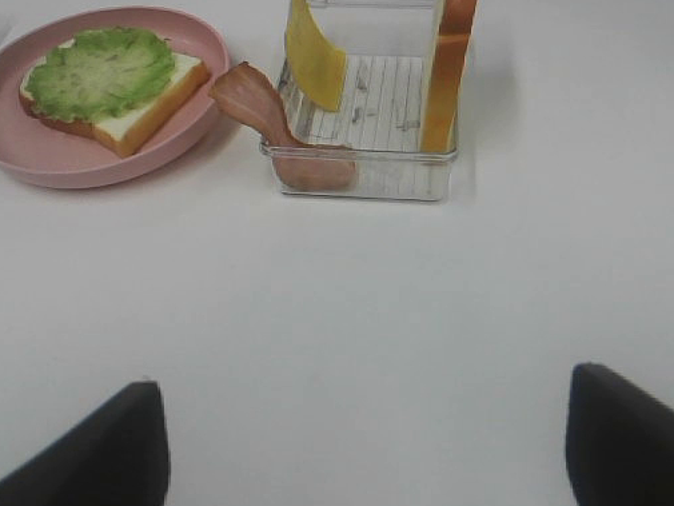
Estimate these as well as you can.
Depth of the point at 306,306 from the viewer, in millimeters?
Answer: around 418mm
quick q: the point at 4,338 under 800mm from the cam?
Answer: yes
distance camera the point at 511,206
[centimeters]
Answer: around 46.0cm
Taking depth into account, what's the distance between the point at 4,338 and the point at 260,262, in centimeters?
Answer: around 16.1cm
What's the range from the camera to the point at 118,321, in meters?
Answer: around 0.420m
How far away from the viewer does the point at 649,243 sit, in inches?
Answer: around 17.0in
